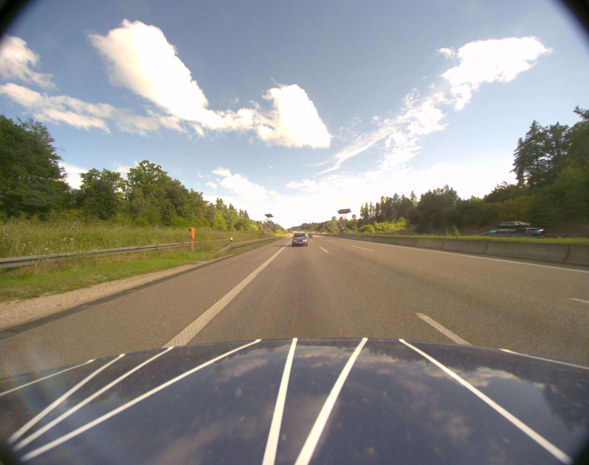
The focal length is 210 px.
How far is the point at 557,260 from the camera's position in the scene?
842 cm

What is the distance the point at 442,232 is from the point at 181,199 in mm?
74788

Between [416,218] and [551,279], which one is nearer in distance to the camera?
[551,279]

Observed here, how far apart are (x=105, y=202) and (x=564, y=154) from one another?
388ft

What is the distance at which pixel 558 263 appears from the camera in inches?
329

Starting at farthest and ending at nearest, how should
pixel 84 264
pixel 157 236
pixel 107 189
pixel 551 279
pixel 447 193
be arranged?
pixel 447 193
pixel 107 189
pixel 157 236
pixel 84 264
pixel 551 279

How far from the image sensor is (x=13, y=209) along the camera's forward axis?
2562cm

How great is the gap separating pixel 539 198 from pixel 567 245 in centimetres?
3074

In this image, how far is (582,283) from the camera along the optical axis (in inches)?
230

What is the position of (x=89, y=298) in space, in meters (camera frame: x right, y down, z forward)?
(-5.73, 1.76, 5.74)

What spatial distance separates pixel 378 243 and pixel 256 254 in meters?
16.2

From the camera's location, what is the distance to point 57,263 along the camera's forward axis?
7.66 meters

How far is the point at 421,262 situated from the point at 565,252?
195 inches

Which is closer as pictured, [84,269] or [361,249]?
[84,269]

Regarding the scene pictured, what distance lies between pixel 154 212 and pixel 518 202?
2402 inches

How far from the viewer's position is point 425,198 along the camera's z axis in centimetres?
5028

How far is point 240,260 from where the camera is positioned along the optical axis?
13.0 m

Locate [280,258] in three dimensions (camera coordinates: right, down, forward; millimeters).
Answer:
(-999, 1548, 13305)

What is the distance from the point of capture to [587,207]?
24.9 m

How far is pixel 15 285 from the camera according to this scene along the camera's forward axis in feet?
20.1

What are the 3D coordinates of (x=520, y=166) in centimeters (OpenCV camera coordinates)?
(8289, -2494, 7620)

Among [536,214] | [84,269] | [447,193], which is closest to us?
[84,269]

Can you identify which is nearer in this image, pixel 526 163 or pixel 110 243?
pixel 110 243
